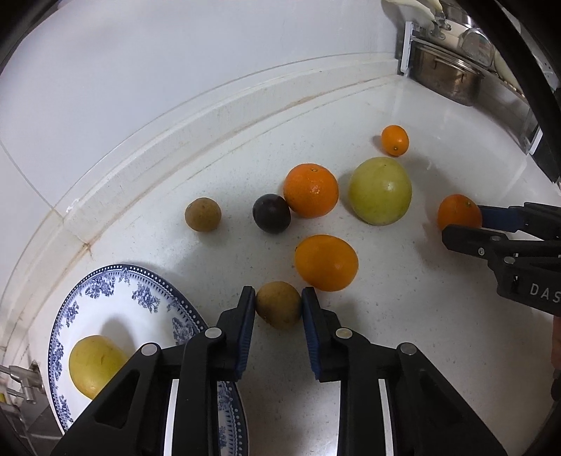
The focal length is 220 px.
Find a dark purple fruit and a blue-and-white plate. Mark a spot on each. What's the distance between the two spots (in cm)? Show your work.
Dark purple fruit: at (271, 213), depth: about 14.1 cm
Blue-and-white plate: at (105, 281), depth: about 13.6 cm
Difference in the image plane: about 15.2 cm
Depth difference = 14.1 - 13.6 = 0.5 cm
Distance = sqrt(difference in the image plane^2 + depth difference^2) = sqrt(15.2^2 + 0.5^2) = 15.2 cm
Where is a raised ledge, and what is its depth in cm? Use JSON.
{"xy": [210, 122], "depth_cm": 20.5}
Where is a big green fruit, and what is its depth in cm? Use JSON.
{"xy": [380, 189], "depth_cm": 12.3}
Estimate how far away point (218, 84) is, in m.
0.19
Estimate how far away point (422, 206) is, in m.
0.16
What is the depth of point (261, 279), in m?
0.14
